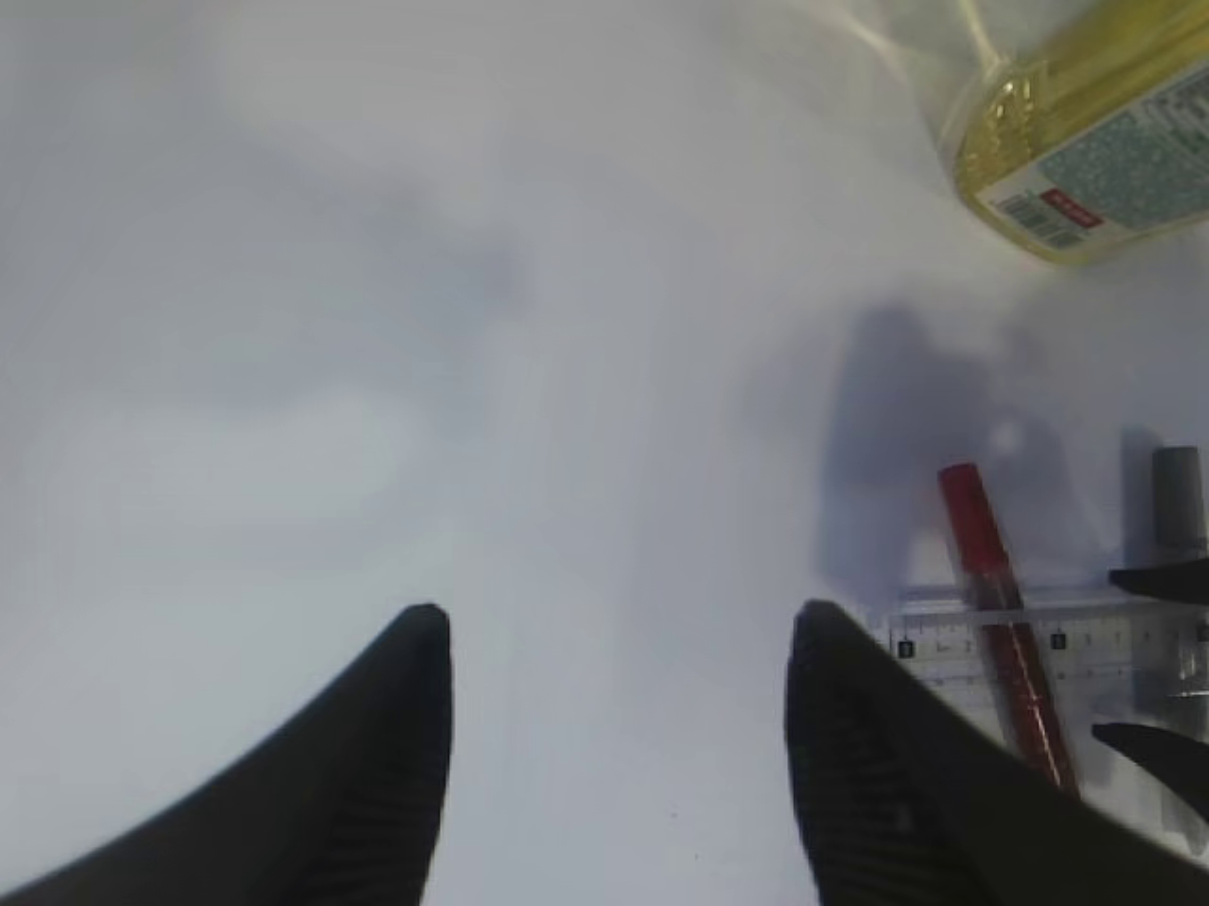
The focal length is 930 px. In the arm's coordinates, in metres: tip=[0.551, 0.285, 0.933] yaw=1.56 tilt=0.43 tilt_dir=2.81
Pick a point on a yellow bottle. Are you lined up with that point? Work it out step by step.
Yellow bottle: pixel (1085, 150)
Going straight down, the gripper lands at: (536, 546)
Error right in the picture ≈ 0.140 m
Error up in the picture ≈ 0.111 m
Picture right, in the arm's axes = (cos(yaw), sin(yaw)) = (cos(1.56), sin(1.56)) = (0.011, 1.000)
Picture up, in the arm's axes = (-sin(yaw), cos(yaw)) = (-1.000, 0.011)
Move = error right · picture right + error up · picture up = 0.140 · (0.011, 1.000) + 0.111 · (-1.000, 0.011) = (-0.109, 0.141) m
Target = tip + move = (0.551, 0.285) + (-0.109, 0.141) = (0.442, 0.426) m
Length of the move = √((-0.109)² + 0.141²) = 0.178 m
Lined up (within 0.02 m)? 0.178 ≥ 0.02, so no
